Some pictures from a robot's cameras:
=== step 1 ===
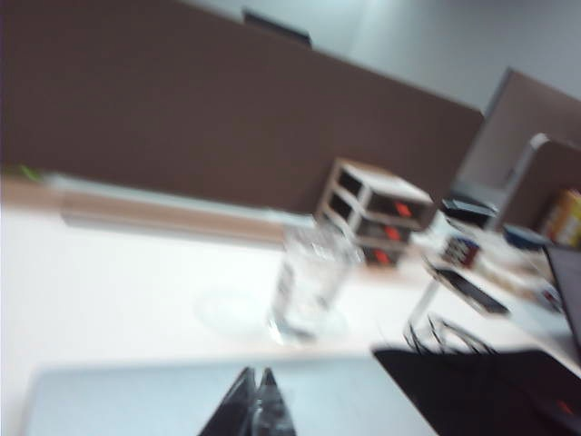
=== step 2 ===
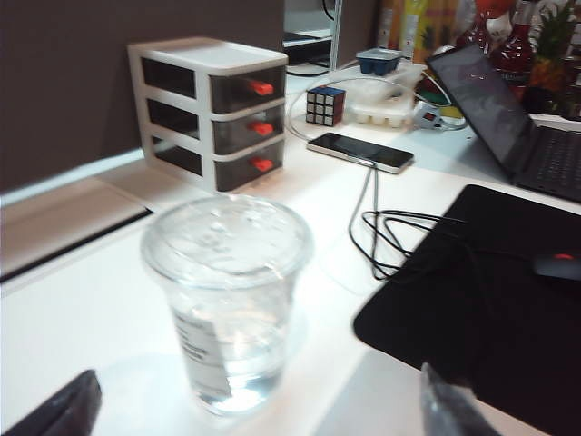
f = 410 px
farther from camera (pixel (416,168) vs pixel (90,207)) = pixel (416,168)
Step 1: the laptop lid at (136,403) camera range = 30.3 cm
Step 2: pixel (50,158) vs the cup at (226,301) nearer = the cup at (226,301)
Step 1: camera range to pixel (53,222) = 54.6 cm
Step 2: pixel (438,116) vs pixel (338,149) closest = pixel (338,149)
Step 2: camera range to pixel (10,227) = 43.5 cm
